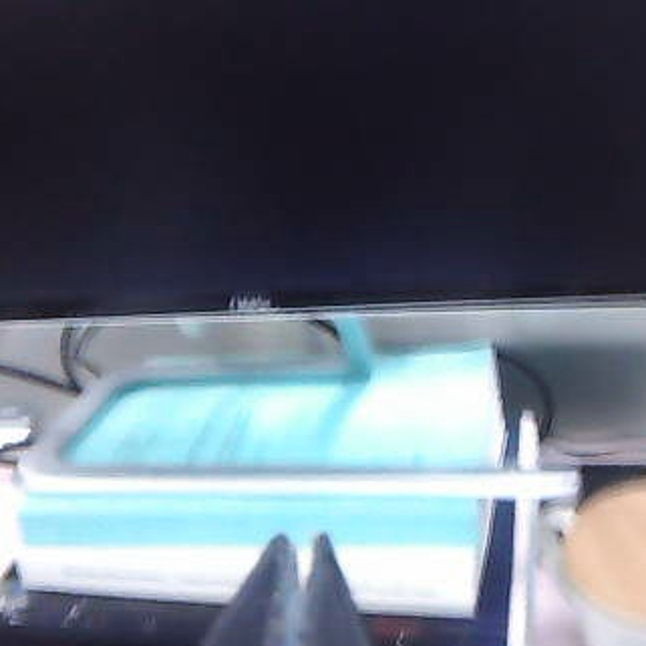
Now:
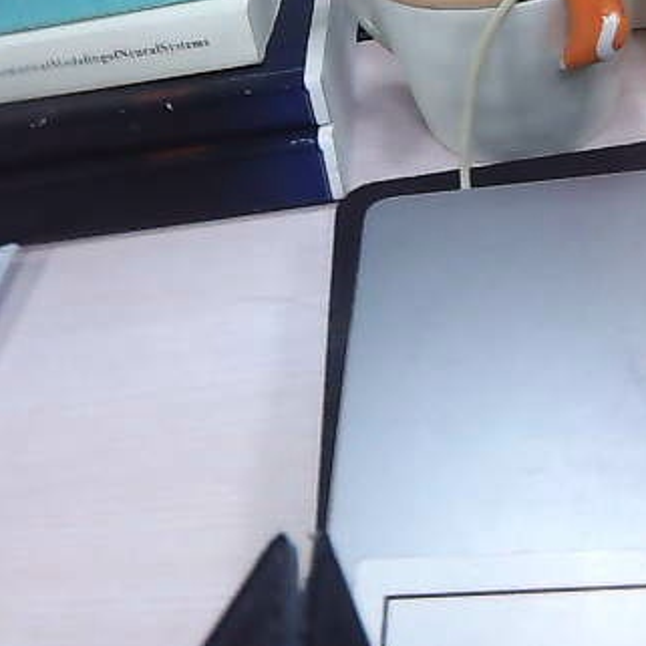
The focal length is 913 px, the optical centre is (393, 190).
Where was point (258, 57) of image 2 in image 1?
[470, 612]
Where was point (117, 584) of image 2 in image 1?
out of view
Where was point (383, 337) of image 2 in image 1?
out of view
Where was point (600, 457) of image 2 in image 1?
out of view
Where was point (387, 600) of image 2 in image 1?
out of view
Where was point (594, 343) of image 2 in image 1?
out of view
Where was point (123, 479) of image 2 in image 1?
out of view
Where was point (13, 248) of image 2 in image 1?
out of view
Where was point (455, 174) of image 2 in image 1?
out of view
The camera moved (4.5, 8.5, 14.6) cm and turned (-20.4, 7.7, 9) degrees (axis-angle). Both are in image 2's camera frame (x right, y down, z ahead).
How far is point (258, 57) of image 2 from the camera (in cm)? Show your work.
Same point in image 1: (470, 612)
Lens distortion: small
Without the rotation = (470, 612) rotated by (20.4, -7.7, -9) degrees = (380, 254)
Disparity in y = 254 - 57 = 197 px
Pixels from centre = 254 - 190 = 64 px
Depth = (focal length * move down - pixels from centre * move ahead) / disparity = (913 * 8.5 - 64 * 14.6) / 197 = (7760.5 - 934.4) / 197 = 6826.1 / 197 = 34.7 cm
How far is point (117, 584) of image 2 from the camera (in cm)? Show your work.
Same point in image 1: out of view, so can't triangulate
Depth ~ 23.8 cm
